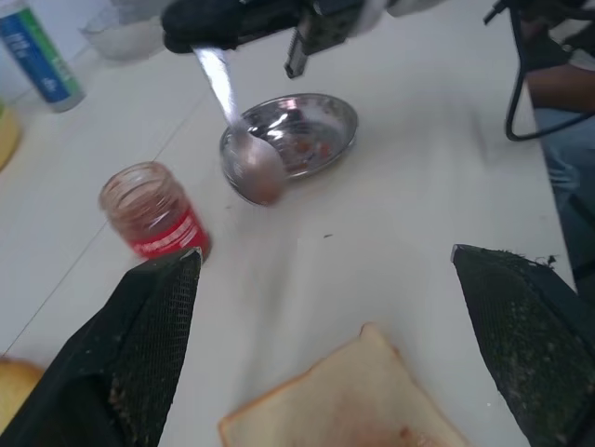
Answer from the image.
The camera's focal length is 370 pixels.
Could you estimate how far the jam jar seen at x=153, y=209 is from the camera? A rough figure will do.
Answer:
0.25 m from the camera.
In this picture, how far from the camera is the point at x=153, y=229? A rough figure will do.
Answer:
0.26 m.
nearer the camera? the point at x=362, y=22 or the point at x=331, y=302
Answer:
It looks like the point at x=362, y=22 is nearer.
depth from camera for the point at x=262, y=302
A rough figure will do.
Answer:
Approximately 0.27 m.
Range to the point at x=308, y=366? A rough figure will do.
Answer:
Close to 0.23 m.
